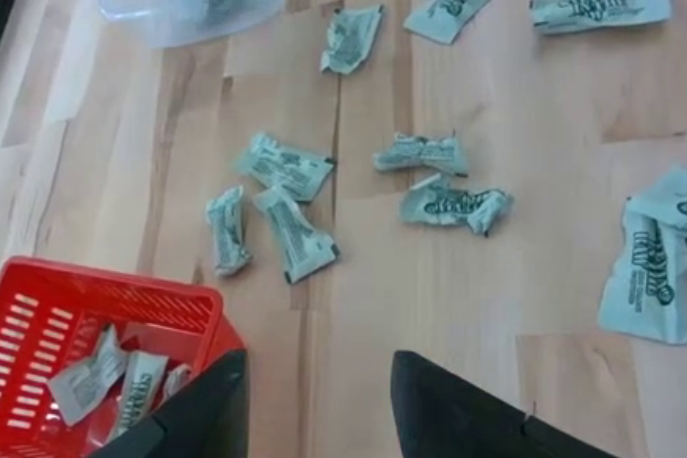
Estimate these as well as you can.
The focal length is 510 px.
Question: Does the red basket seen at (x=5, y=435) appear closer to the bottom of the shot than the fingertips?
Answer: yes

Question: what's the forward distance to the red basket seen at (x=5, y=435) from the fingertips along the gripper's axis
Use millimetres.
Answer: 148

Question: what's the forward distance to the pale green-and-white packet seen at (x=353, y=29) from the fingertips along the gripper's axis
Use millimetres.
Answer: 260

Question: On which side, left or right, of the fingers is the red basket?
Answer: left

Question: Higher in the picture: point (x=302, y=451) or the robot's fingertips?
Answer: the robot's fingertips

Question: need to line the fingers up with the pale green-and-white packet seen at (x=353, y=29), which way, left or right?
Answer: right

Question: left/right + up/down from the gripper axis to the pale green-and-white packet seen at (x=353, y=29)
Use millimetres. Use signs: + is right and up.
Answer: (38, 98)

